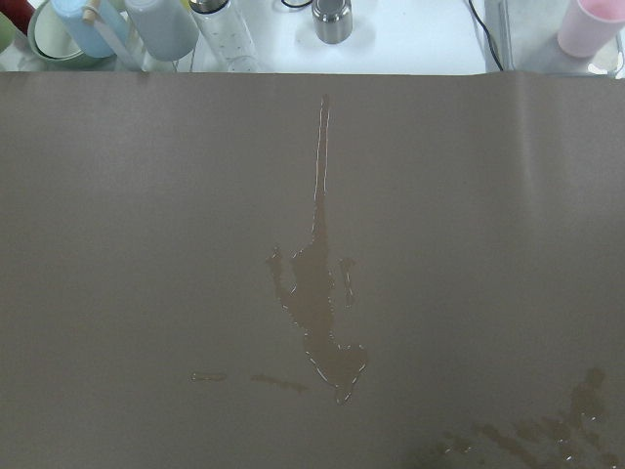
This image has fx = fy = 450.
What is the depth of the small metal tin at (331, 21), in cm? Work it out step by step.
Real size ≈ 5.4 cm
Edges: (314, 21), (352, 21)
Apparent size = 352 - 314 = 38 px
Depth = focal length · real size / apparent size = 450 · 5.4 / 38 = 63.9 cm
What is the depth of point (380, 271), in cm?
48.6
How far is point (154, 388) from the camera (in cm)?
48.6
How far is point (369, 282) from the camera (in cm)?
48.4
